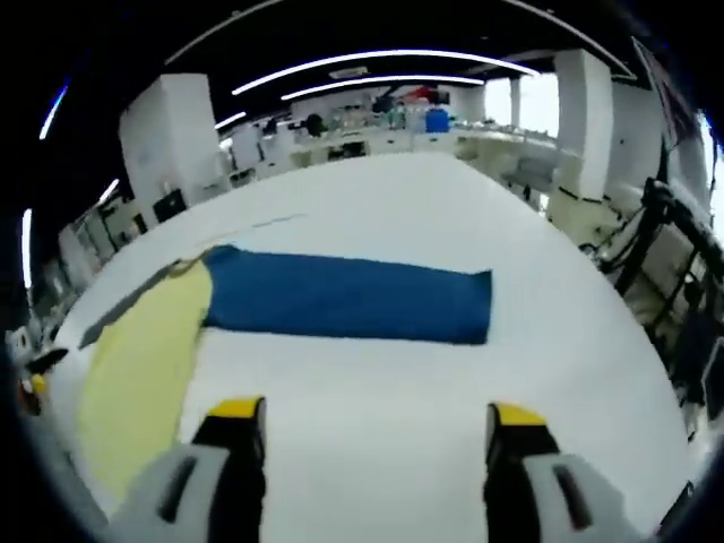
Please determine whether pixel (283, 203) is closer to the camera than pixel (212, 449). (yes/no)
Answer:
no
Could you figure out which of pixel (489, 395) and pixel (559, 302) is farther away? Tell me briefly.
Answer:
Farther: pixel (559, 302)
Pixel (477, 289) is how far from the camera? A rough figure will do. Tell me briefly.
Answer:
21 centimetres from the camera.
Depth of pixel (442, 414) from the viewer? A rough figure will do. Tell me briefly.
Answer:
I'd say 13 centimetres.
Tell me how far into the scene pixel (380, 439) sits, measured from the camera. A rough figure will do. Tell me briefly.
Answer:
12 centimetres, roughly.
